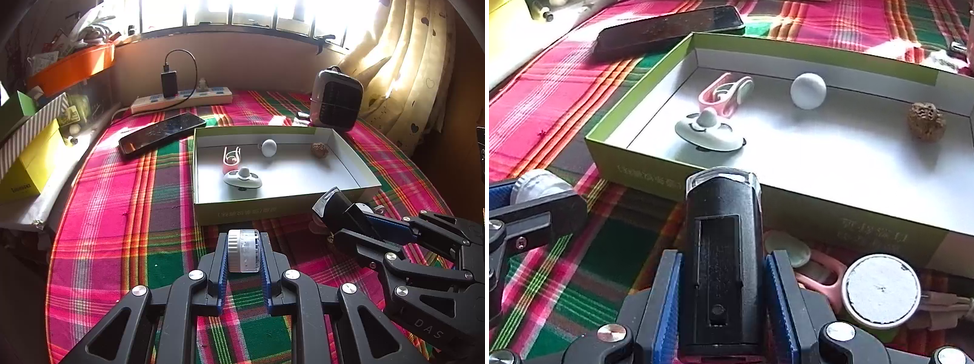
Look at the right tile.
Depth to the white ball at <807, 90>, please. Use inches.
10.0
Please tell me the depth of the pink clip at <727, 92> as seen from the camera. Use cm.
26.1
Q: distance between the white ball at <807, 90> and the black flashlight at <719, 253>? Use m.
0.174
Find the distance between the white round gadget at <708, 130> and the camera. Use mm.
227
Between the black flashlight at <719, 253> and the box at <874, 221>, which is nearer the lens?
black flashlight
